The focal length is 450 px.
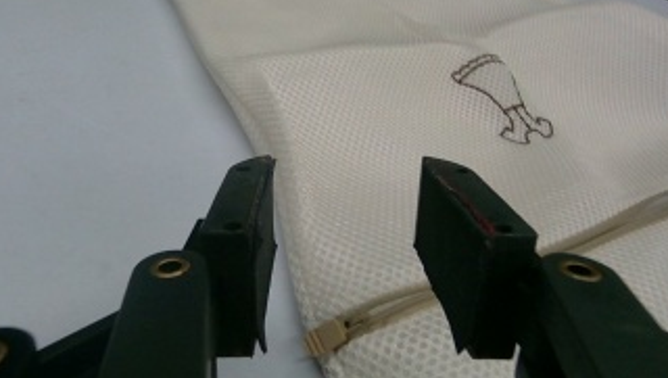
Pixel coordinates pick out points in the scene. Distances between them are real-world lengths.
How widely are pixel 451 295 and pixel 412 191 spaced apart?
6.31 inches

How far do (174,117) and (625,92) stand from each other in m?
0.326

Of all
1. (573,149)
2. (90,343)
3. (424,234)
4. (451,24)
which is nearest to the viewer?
(90,343)

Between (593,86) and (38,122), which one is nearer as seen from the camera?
(38,122)

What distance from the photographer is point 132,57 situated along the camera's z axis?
0.289 meters

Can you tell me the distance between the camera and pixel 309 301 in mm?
193

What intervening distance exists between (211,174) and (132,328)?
7.37 inches

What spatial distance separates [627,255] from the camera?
24.2cm

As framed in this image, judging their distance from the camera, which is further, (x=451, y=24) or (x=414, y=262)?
(x=451, y=24)

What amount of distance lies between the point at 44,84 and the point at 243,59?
120 millimetres

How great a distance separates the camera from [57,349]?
6.2cm

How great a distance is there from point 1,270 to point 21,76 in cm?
13.7

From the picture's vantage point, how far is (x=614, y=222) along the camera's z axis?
25.6 centimetres

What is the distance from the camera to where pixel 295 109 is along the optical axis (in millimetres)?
256

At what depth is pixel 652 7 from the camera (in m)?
0.534

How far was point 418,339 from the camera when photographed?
18.0cm

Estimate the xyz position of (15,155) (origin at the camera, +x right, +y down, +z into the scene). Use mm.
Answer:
(-163, -17, 219)

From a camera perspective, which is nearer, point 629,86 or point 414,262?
point 414,262

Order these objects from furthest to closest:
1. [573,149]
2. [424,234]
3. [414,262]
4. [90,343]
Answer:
[573,149]
[414,262]
[424,234]
[90,343]

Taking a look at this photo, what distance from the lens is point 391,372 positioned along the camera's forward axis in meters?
0.174

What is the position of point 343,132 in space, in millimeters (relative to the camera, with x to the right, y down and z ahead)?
(5, -32, 258)

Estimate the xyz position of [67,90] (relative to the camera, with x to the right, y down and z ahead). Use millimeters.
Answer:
(-159, -58, 256)

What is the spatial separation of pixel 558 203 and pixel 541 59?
0.147 metres
